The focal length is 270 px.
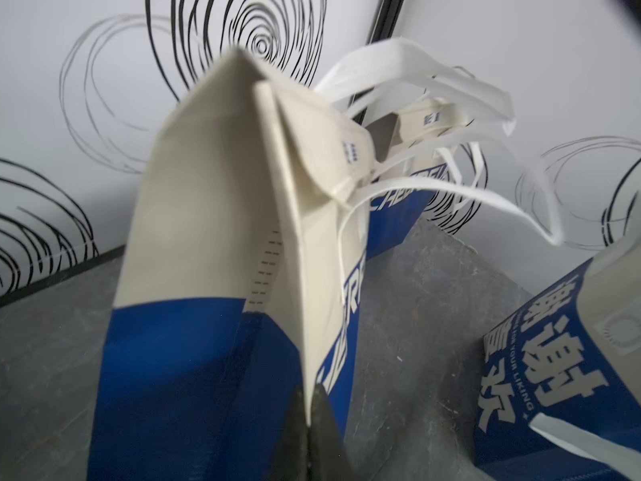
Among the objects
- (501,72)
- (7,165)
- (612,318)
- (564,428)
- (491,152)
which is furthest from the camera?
(491,152)

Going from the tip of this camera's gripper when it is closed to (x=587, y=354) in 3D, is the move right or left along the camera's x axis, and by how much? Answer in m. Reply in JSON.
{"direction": "right", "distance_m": 0.235}

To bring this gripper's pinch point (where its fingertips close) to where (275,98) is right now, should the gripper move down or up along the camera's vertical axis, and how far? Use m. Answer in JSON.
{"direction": "up", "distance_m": 0.078}

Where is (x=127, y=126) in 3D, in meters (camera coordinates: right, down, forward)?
(-0.260, -0.144, 0.348)

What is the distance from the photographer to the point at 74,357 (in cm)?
29.1

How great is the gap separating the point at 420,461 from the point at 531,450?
11.2cm

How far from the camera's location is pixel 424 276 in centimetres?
52.3

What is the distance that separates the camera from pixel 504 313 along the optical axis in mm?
512

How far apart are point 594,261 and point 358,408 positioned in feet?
0.992

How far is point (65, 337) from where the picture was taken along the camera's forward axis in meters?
0.301

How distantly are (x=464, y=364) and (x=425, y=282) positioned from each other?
141 millimetres

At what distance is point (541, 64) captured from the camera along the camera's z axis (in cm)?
47.9

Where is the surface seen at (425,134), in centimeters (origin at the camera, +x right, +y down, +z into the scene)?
(13.0, -12.3, 34.3)

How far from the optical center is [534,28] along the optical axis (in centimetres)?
46.9

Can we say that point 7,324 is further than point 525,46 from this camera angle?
No

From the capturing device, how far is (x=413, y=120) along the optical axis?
12.07 inches

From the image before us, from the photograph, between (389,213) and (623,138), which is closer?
(389,213)

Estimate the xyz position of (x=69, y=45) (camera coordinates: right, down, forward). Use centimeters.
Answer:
(-26.3, -19.1, 26.7)

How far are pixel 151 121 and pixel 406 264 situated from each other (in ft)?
1.579

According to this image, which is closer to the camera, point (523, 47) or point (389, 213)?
point (389, 213)

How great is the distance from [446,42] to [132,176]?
623mm

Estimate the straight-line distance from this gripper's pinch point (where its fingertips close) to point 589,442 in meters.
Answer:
0.216

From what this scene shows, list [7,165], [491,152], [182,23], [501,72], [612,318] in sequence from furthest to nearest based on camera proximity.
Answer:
[491,152] > [501,72] > [182,23] > [7,165] > [612,318]

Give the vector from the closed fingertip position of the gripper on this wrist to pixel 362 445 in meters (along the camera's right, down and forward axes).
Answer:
(0.053, 0.172, 0.218)

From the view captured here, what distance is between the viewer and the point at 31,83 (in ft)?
0.856

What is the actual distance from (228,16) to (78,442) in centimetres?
50.4

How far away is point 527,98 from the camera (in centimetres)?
50.8
